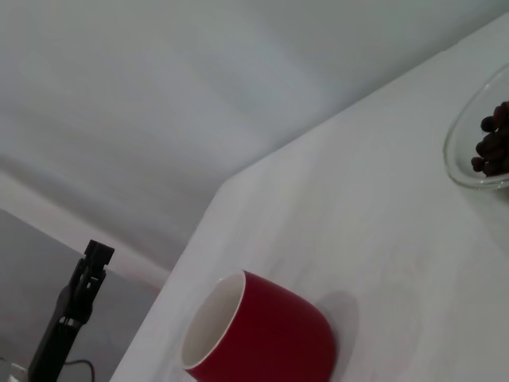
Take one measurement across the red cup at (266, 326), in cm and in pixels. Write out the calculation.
Physical size ≈ 10.0 cm
Edge pixels: (189, 326), (329, 326)
Size in pixels = 329 - 189 = 140 px
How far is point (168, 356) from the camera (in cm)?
62.7
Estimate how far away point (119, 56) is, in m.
0.748
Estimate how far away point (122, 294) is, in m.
1.598
